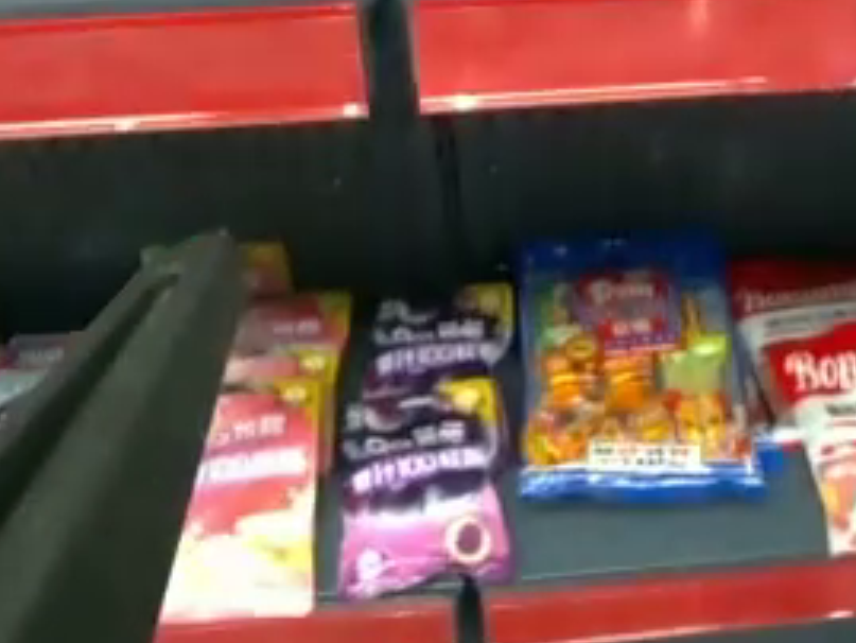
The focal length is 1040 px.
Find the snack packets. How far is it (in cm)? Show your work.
Position in the image: (638, 377)
Edges: (526, 369), (732, 362)
Apparent size = sqrt((732 - 526)^2 + (369 - 362)^2) = 206 px
Physical size: about 14.5 cm
Distance = focal length * physical size / apparent size = 1040 * 14.5 / 206 = 73.2 cm
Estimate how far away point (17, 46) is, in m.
0.36
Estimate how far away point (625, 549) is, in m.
0.66
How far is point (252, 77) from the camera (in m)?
0.37
